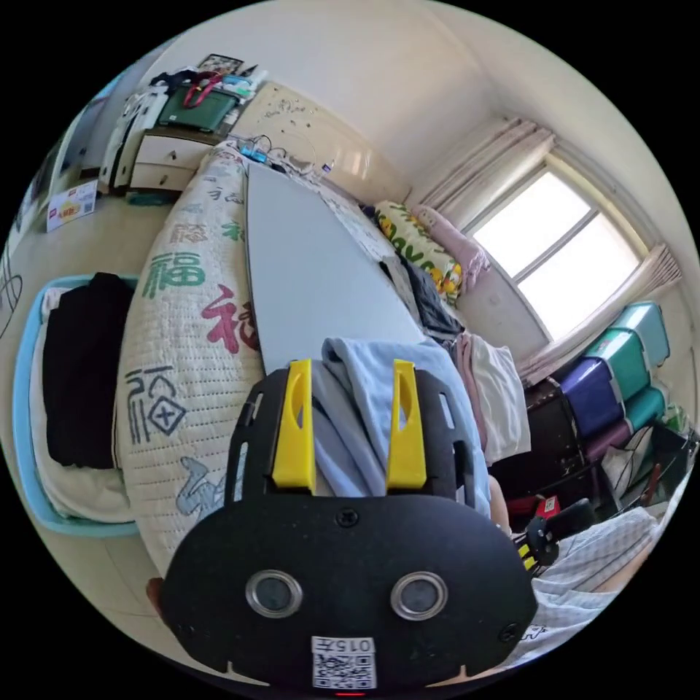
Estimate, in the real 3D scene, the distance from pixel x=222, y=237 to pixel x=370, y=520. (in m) About 0.45m, straight-line.
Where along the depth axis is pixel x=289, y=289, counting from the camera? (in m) 0.31m.
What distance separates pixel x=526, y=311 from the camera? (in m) It's about 1.37m away.
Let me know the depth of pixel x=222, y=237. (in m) Approximately 0.30m.
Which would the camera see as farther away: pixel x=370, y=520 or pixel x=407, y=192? It would be pixel x=407, y=192.
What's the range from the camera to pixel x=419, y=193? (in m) Somewhere near 1.89m.
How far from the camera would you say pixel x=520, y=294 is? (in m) It's 1.39m away.
